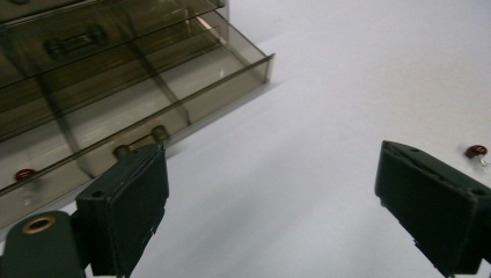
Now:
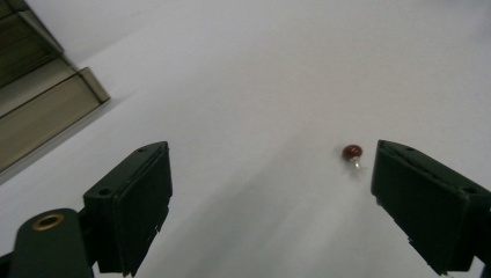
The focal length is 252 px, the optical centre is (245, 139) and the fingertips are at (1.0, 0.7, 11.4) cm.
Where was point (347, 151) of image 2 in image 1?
[472, 150]
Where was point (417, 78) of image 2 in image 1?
out of view
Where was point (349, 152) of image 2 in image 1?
[474, 150]
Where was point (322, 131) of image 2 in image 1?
[445, 132]
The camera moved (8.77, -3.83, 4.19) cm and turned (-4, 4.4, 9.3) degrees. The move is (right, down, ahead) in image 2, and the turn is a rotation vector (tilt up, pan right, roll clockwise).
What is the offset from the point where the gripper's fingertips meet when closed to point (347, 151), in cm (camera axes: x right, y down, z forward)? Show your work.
In image 1: (472, 150)
Lens distortion: small
With the camera's turn undone = (472, 150) rotated by (4, -4.4, -9.3) degrees = (438, 99)
Shift in x = 438 - 347 = 91 px
Pixels from centre = 438 - 245 = 193 px
Depth = (focal length · move right - pixels from centre · move ahead) / shift = (252 · 8.77 - 193 · 4.19) / 91 = (2210.04 - 808.67) / 91 = 1401.37 / 91 = 15.4 cm
Right of the camera = (x - centre x) · depth / focal length = (347 - 245) · 15.4 / 252 = 6.2 cm
Down from the camera = (y - centre y) · depth / focal length = (151 - 139) · 15.4 / 252 = 0.7 cm
From the fingertips = (right, down, depth) - fingertips = (6.2, 0.7, 15.4) - (1.0, 0.7, 11.4) = (5.2, 0.0, 4.0) cm
Between the fingers? no
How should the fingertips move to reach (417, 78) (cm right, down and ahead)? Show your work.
In image 1: out of view, so can't triangulate
Depth by eye ≈ 18.8 cm
Right of the camera = (x - centre x) · depth / focal length = (417 - 245) · 18.8 / 252 = 12.8 cm
Down from the camera = (y - centre y) · depth / focal length = (78 - 139) · 18.8 / 252 = -4.6 cm
From the fingertips = (right, down, depth) - fingertips = (12.8, -4.6, 18.8) - (1.0, 0.7, 11.4) = (11.8, -5.3, 7.4) cm
Between the fingers? no
